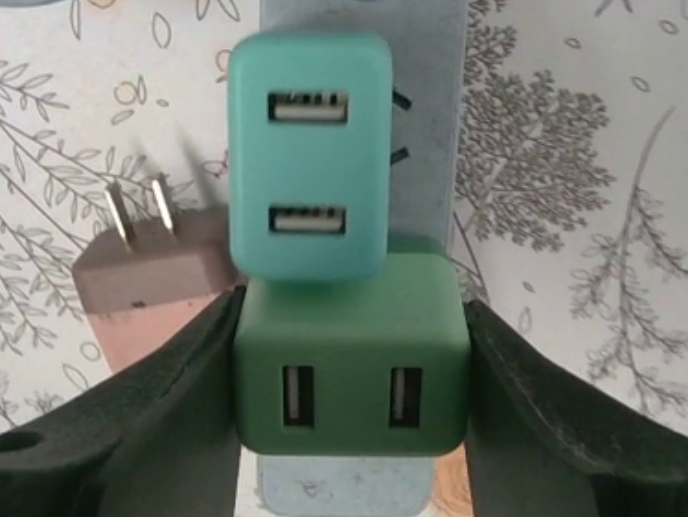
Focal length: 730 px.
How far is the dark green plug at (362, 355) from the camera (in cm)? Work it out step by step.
Physical size ≈ 3.9 cm
Edge pixels: (234, 355), (470, 355)
Apparent size = 470 − 234 = 236 px
Depth = focal length × physical size / apparent size = 730 × 3.9 / 236 = 12.1 cm
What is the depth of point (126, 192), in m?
0.202
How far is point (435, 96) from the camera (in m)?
0.142
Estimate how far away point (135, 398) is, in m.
0.089
